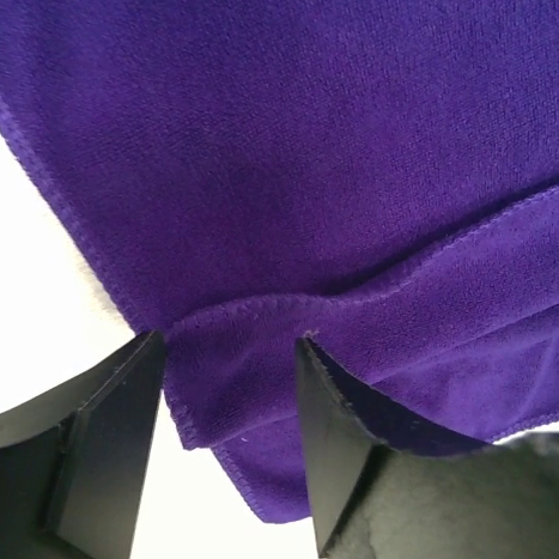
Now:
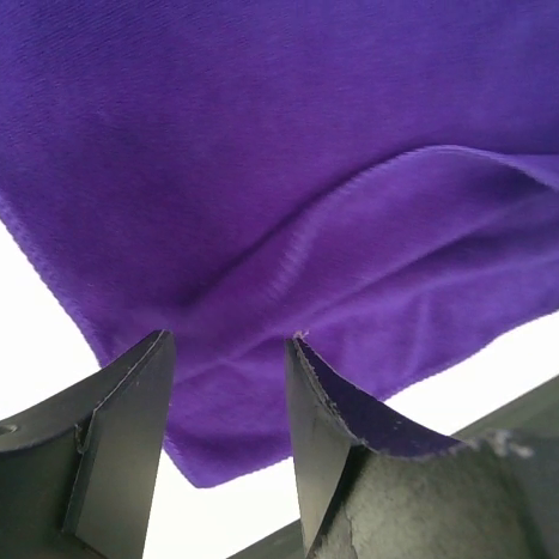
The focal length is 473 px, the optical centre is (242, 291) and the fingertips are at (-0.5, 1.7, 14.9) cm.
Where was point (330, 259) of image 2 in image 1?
[455, 301]
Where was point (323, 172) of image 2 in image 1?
[463, 200]
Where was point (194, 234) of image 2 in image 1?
[298, 267]
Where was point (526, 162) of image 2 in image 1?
out of view
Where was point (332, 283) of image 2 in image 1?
[452, 328]
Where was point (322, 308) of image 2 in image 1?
[436, 354]
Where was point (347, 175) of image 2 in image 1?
[492, 204]
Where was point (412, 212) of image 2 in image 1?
out of view
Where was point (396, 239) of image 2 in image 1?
[538, 280]
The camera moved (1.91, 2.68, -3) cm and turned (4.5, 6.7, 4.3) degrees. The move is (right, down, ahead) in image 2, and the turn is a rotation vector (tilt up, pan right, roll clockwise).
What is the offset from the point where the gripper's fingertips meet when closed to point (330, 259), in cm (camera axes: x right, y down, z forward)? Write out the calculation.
Same point in image 1: (455, 301)
Lens distortion: small
Without the rotation = (455, 301) rotated by (-4.5, -6.7, -4.3) degrees = (394, 324)
Shift in y = 324 - 259 = 65 px
Pixels from centre = 324 - 291 = 33 px
Depth = (focal length * move down - pixels from centre * move ahead) / shift = (473 * 2.68 - 33 * (-3)) / 65 = (1267.64 - (-99)) / 65 = 1366.64 / 65 = 21.0 cm
Right of the camera = (x - centre x) * depth / focal length = (330 - 242) * 21.0 / 473 = 3.9 cm
Down from the camera = (y - centre y) * depth / focal length = (259 - 291) * 21.0 / 473 = -1.4 cm
Offset = (right, down, depth) - fingertips = (3.9, -1.4, 21.0) - (-0.5, 1.7, 14.9) = (4.4, -3.1, 6.1) cm
Between the fingers? no
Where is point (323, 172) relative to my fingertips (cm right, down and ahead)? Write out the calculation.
Same point in image 1: (463, 200)
Lens distortion: small
Without the rotation = (463, 200) rotated by (-4.5, -6.7, -4.3) degrees = (391, 228)
Shift in x = 391 - 323 = 68 px
Pixels from centre = 391 - 242 = 149 px
Depth = (focal length * move right - pixels from centre * move ahead) / shift = (473 * 1.91 - 149 * (-3)) / 68 = (903.43 - (-447)) / 68 = 1350.43 / 68 = 19.9 cm
Right of the camera = (x - centre x) * depth / focal length = (323 - 242) * 19.9 / 473 = 3.4 cm
Down from the camera = (y - centre y) * depth / focal length = (172 - 291) * 19.9 / 473 = -5.0 cm
Offset = (right, down, depth) - fingertips = (3.4, -5.0, 19.9) - (-0.5, 1.7, 14.9) = (3.9, -6.7, 5.0) cm
Between the fingers? no
